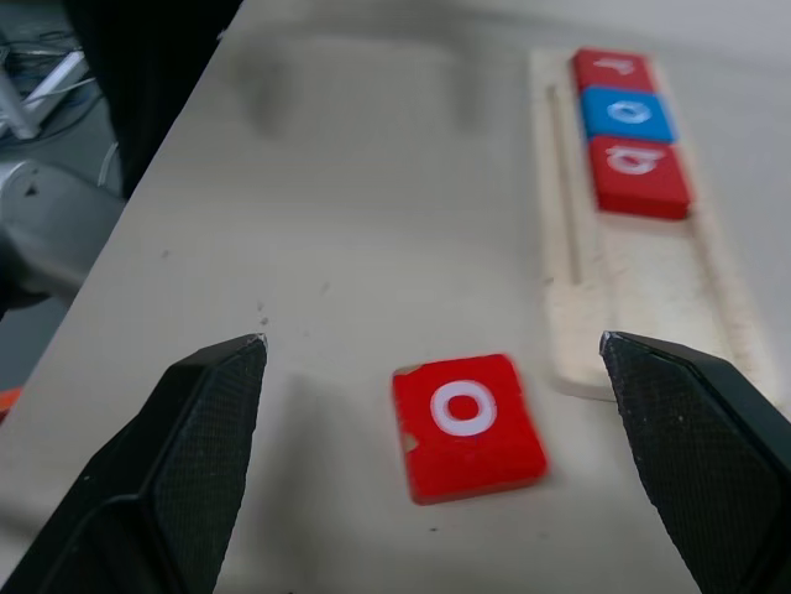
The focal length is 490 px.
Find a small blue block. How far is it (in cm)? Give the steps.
Position in the image: (627, 114)
Opposite edges: (583, 111), (668, 117)
Size in the image = √((668 - 583)² + (117 - 111)²) = 85 px
True size ≈ 3.2 cm
Depth = focal length · true size / size in the image = 490 · 3.2 / 85 = 18.4 cm
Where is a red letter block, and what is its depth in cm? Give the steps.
Position in the image: (467, 433)
Opposite edges: (457, 360), (481, 494)
Size in the image = √((481 - 457)² + (494 - 360)²) = 136 px
True size ≈ 3.0 cm
Depth = focal length · true size / size in the image = 490 · 3.0 / 136 = 10.8 cm
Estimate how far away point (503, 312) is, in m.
0.135
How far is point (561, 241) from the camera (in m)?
0.150
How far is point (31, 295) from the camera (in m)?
0.284
